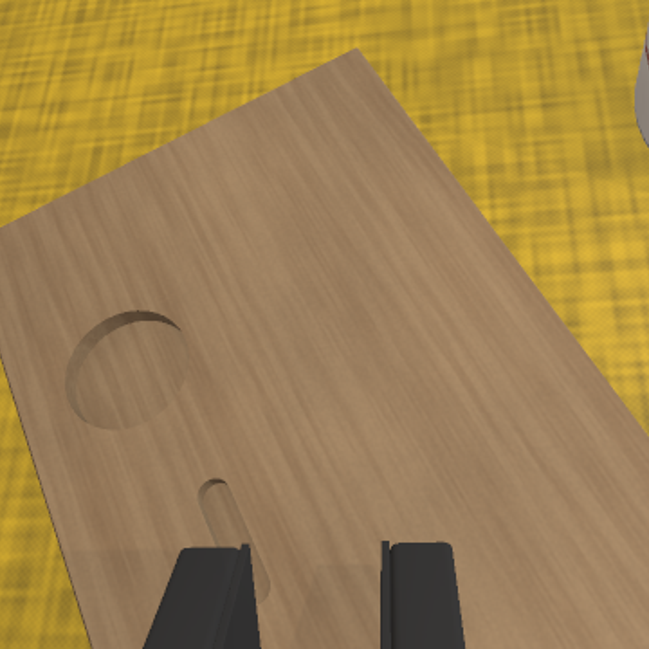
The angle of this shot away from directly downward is 29°.
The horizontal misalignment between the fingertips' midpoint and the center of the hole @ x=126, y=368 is 2.5 inches.
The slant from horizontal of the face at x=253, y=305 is 0°.
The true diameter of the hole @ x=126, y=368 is 1.0 inches.
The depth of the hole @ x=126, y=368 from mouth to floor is 0.2 inches.
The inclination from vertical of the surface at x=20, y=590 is 90°.
